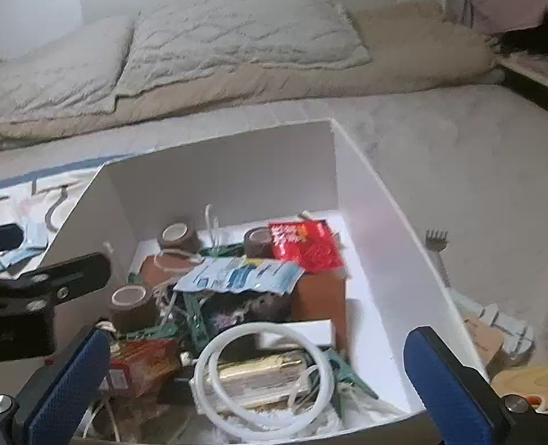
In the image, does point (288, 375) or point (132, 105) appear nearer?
point (288, 375)

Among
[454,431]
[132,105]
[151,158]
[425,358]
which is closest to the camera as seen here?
[454,431]

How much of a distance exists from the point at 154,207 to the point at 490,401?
1.243 feet

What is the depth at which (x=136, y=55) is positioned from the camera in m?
0.793

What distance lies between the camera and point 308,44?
0.804 metres

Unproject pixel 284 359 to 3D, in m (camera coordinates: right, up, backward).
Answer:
(0.007, -0.083, -0.201)

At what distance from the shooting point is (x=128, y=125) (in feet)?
2.582

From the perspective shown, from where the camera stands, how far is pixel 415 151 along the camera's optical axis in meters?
0.567

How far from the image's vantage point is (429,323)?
17.1 cm

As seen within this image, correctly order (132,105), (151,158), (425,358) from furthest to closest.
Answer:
(132,105) → (151,158) → (425,358)

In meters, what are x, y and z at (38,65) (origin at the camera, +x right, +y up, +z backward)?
(-0.693, 0.475, -0.790)

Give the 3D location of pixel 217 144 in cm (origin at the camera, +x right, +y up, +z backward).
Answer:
(-5.8, 8.1, -35.4)

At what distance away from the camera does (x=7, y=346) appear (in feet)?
0.298

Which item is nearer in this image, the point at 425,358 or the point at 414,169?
the point at 425,358

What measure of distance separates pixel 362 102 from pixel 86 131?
68.4cm

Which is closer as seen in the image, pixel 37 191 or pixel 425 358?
pixel 425 358

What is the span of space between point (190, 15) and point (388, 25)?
58.4 cm

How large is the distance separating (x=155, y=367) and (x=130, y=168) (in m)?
0.236

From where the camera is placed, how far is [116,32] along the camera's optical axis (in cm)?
84.5

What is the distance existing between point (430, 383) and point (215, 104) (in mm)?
814

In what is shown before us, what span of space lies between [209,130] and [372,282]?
52.3 cm

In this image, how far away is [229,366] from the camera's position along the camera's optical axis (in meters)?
0.204

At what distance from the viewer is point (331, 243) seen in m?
0.334
